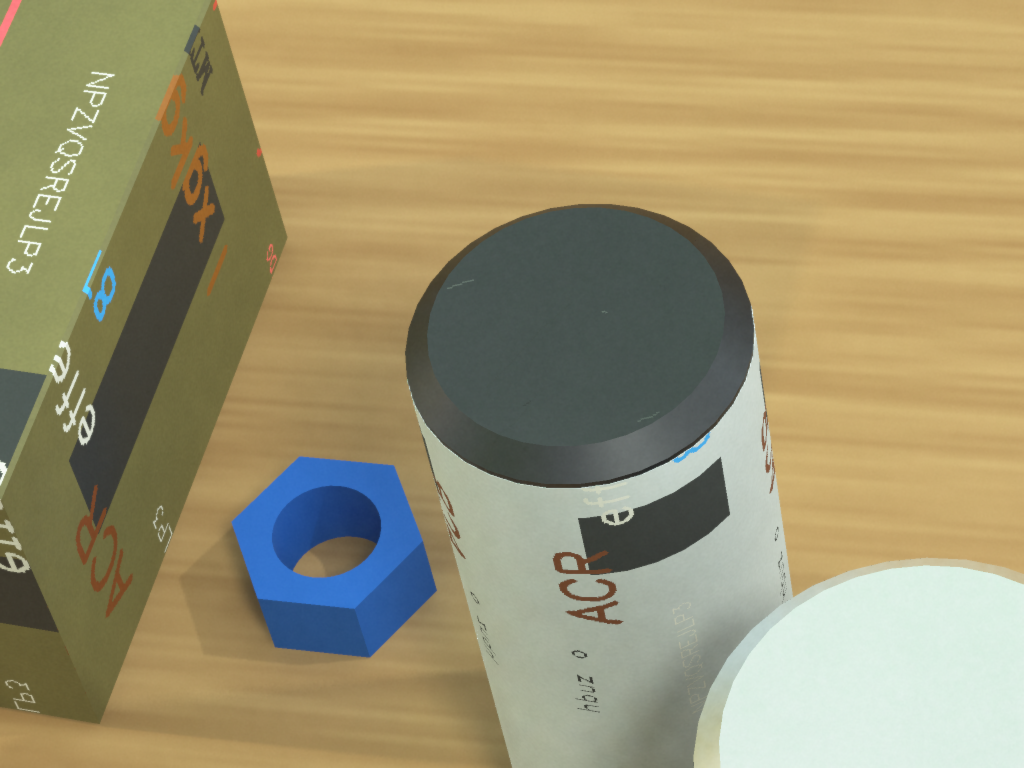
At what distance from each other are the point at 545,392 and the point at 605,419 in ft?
0.035

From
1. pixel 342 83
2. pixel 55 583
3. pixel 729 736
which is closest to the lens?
pixel 729 736

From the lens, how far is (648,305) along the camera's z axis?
0.548m

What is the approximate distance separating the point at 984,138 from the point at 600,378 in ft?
0.698

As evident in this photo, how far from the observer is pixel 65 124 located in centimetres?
66.6

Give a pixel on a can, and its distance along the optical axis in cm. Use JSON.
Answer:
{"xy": [600, 475], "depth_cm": 53.4}

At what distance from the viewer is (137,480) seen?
2.225ft

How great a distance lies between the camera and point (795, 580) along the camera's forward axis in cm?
67.5

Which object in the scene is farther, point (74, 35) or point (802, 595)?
point (74, 35)

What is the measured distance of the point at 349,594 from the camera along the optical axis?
666 millimetres

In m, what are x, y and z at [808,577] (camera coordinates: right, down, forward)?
(0.055, 0.036, 0.675)

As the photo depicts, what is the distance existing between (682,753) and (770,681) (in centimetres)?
8.1

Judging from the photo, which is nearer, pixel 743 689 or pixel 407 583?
pixel 743 689

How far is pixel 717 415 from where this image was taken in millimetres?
538

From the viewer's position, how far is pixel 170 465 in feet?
2.276

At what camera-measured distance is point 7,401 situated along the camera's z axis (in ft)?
2.066

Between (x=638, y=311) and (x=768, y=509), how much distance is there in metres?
0.045

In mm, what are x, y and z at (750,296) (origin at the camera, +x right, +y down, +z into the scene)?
(47, -17, 716)
